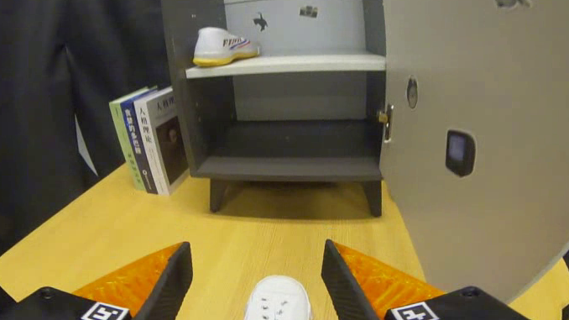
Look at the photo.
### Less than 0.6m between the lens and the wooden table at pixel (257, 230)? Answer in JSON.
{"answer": true}

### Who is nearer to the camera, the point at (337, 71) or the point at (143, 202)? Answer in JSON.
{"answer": "point at (143, 202)"}

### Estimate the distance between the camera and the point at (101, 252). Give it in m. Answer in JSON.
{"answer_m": 0.406}

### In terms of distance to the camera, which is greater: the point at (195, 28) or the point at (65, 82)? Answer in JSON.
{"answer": "point at (65, 82)"}

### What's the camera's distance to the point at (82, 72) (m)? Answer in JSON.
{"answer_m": 0.722}

